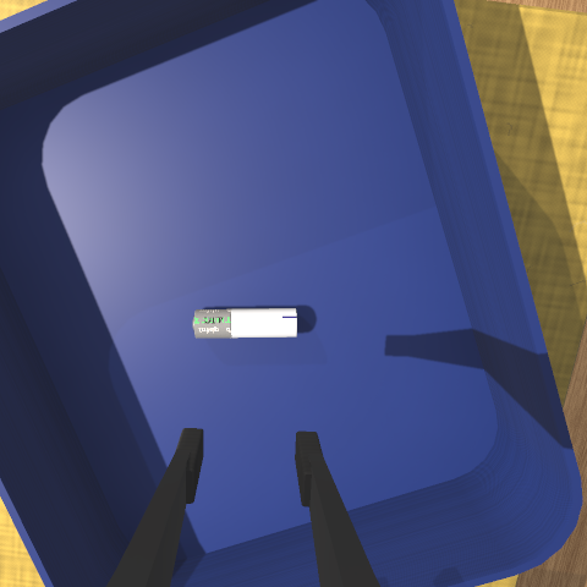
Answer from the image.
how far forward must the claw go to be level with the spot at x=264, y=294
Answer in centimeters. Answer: around 10.6 centimeters
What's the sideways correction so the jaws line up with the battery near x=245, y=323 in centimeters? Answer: left: 0.3 centimeters
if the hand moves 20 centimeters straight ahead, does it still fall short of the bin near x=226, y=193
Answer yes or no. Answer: no
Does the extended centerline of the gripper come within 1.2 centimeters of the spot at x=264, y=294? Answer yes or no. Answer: no
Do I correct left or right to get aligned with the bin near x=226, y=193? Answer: left
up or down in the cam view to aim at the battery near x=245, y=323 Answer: up
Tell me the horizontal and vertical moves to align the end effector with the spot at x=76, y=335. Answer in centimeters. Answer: left: 9.1 centimeters, up: 0.3 centimeters
